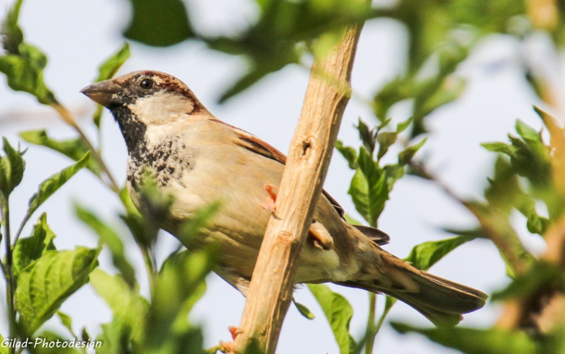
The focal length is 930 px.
What length does the house sparrow have? I need it in inches. A rough figure will do.
6

